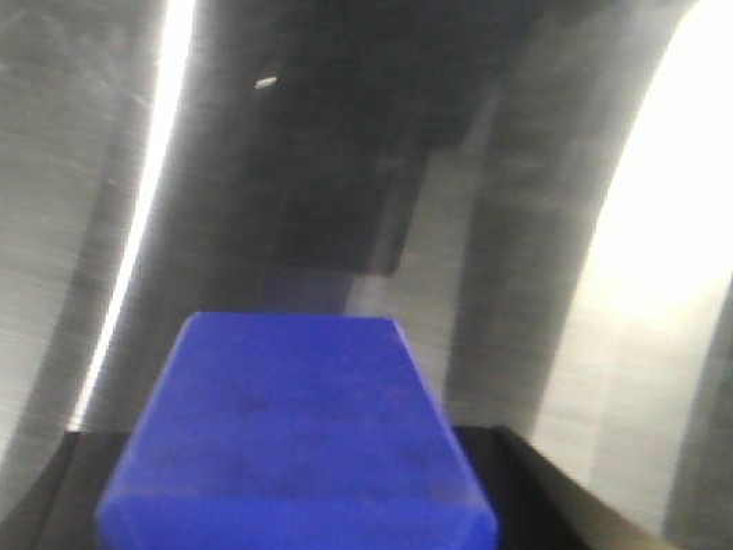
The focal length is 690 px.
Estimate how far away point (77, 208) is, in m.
0.21
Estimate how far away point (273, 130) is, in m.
0.21
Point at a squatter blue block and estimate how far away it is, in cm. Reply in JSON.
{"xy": [294, 503], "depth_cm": 7.1}
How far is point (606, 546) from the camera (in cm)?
8.2
